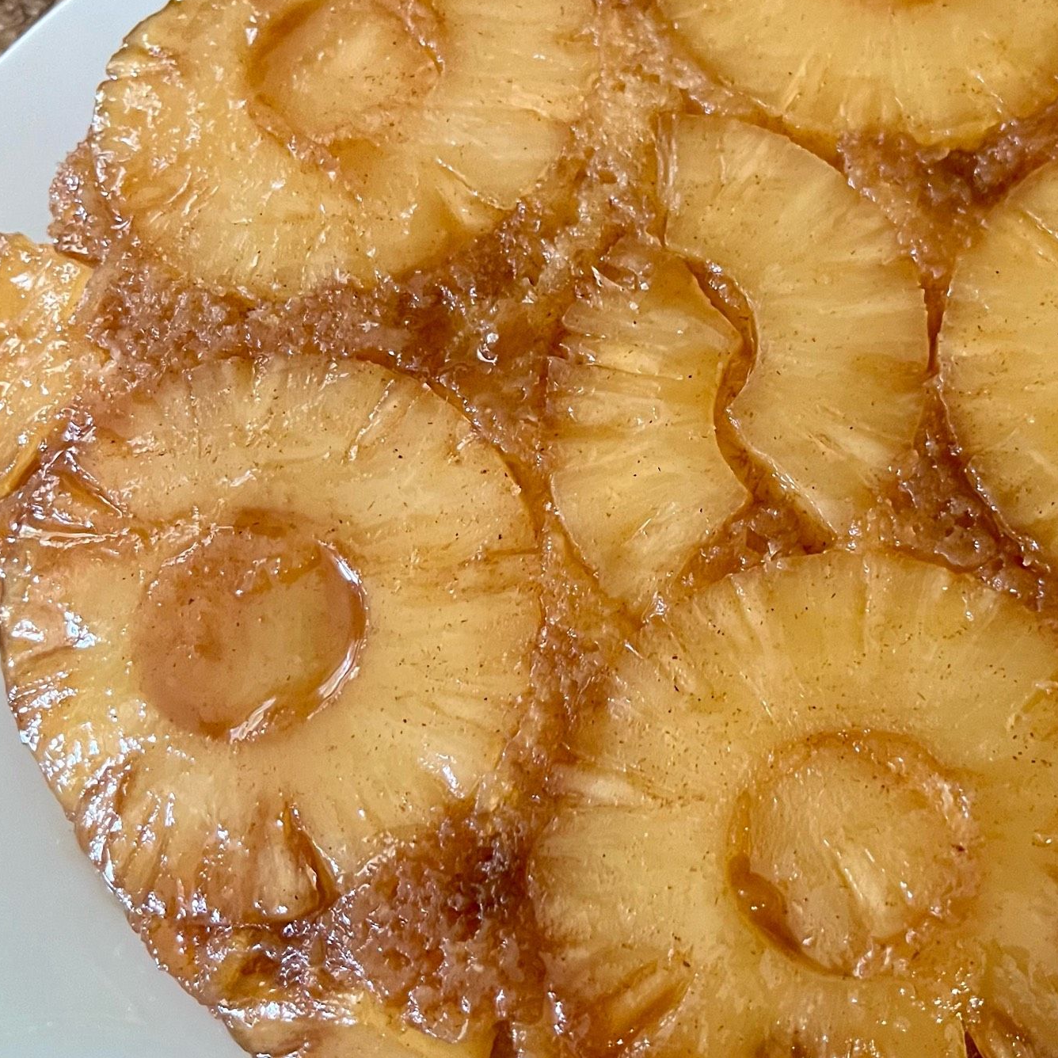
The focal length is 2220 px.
1. narrower than 7.3 centimetres, the pineapple ring hole located at (850, 848)? Reply YES or NO.
YES
